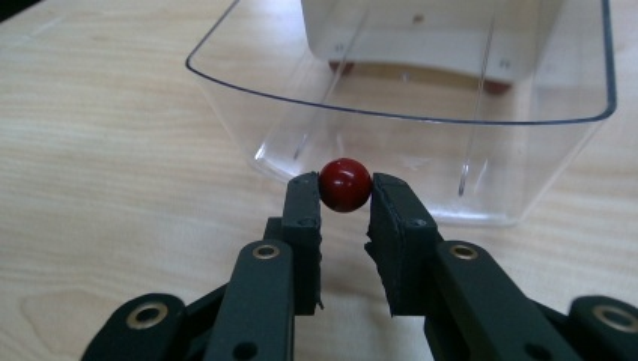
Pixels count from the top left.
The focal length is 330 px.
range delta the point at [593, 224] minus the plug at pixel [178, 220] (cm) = no plug in view
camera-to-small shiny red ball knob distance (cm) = 10.1
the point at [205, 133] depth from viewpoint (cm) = 19.8
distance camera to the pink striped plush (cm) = not visible
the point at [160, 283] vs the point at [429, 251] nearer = point at [429, 251]
